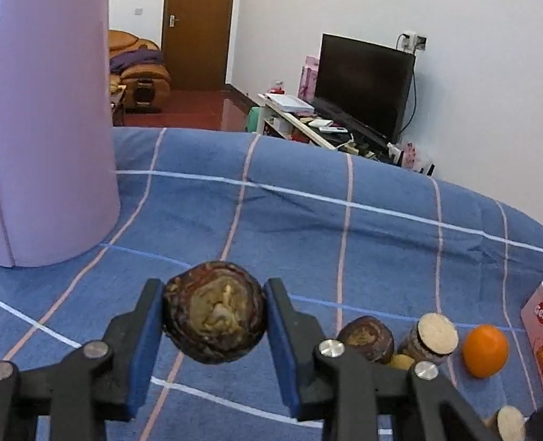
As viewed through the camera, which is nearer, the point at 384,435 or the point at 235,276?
the point at 235,276

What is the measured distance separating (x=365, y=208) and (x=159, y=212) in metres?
0.176

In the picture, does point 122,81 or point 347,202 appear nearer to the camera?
point 347,202

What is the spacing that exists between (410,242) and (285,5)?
9.752ft

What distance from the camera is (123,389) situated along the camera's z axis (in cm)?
6.4

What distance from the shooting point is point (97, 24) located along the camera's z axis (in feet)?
0.526

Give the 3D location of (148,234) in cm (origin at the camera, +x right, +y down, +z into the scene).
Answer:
(-9.9, 1.2, 24.7)

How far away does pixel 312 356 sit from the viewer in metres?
0.082

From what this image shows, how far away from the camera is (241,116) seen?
10.755 ft

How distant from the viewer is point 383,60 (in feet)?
4.587

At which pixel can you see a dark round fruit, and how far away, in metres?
[213,319], 0.101 metres

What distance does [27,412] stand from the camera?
53mm

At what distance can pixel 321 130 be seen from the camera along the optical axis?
5.561 feet

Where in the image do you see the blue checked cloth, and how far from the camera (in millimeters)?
[276,215], 266 millimeters

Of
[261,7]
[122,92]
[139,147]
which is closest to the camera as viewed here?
[139,147]

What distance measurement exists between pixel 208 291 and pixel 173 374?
0.079 meters

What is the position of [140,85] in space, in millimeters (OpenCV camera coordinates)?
(-1203, -1278, 2686)

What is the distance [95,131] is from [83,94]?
33 millimetres

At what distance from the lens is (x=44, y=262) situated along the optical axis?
19.2 centimetres
